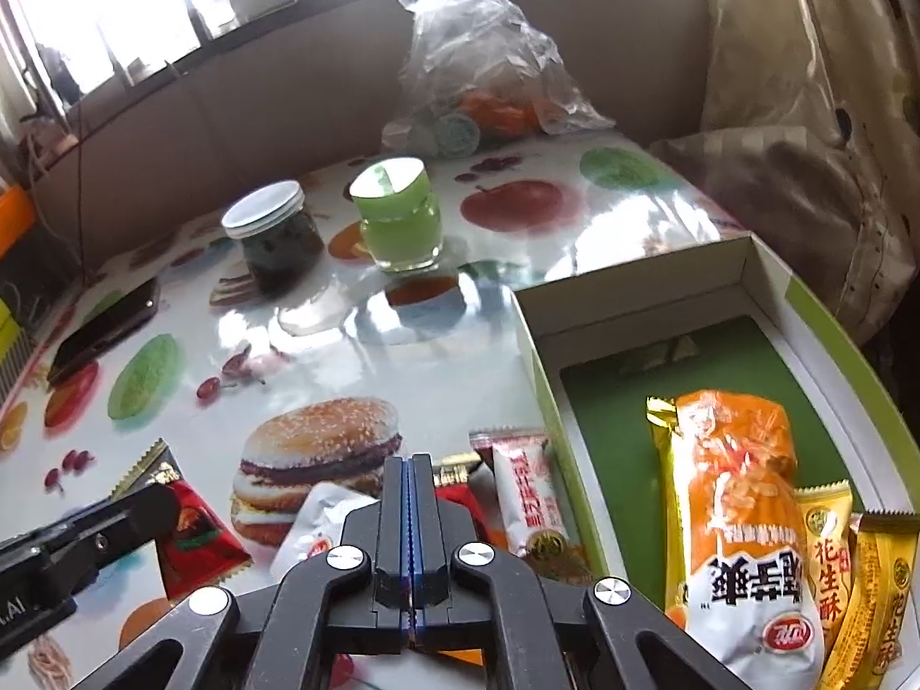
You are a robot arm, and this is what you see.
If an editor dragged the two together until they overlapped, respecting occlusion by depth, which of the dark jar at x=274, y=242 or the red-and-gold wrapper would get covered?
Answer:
the dark jar
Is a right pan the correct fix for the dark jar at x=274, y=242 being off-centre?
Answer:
no
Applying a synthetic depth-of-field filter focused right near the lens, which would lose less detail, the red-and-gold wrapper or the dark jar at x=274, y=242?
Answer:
the red-and-gold wrapper
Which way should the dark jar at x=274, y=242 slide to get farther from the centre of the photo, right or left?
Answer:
left
